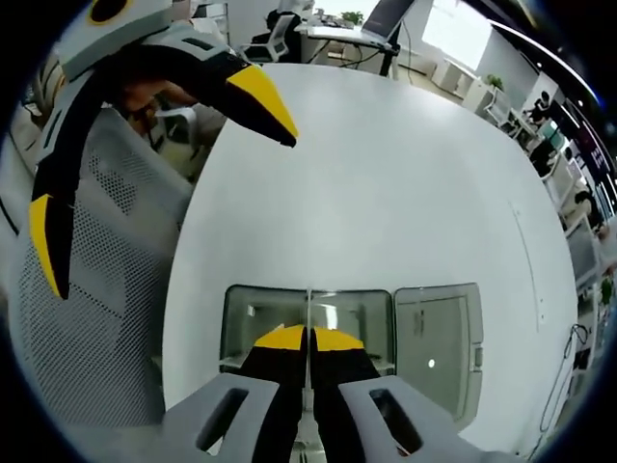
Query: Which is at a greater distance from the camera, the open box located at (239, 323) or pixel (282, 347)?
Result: The open box located at (239, 323)
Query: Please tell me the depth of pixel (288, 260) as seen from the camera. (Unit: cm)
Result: Approx. 18.6 centimetres
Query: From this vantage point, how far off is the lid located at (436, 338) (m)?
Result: Approx. 0.135 metres
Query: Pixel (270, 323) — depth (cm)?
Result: Approx. 15.9 centimetres
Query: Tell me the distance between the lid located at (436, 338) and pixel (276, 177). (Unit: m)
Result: Approx. 0.237 metres
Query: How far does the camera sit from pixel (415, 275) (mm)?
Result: Approx. 188 millimetres
